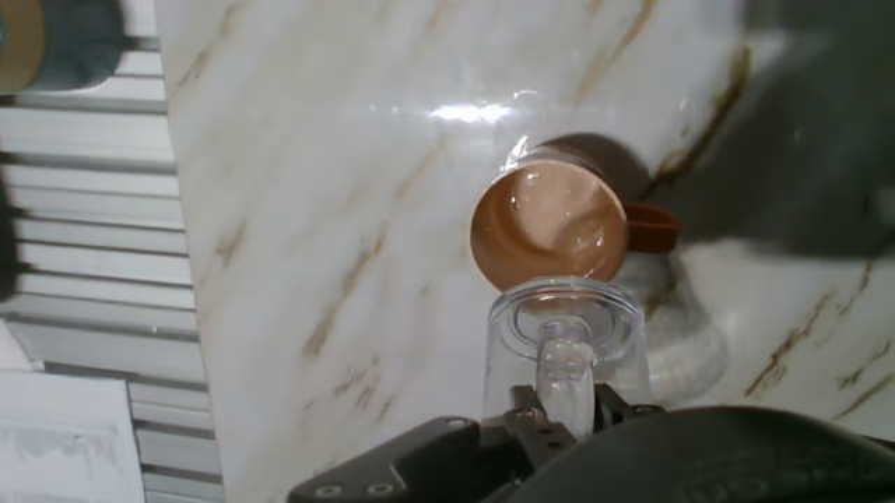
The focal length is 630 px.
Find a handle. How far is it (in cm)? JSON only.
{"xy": [653, 225], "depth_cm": 33.5}
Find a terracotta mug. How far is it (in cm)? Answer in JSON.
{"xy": [554, 224], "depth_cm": 42.0}
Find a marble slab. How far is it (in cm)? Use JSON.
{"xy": [358, 105], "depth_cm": 43.2}
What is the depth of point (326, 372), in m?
0.49
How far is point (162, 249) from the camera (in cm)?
49.7
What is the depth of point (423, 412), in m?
0.49
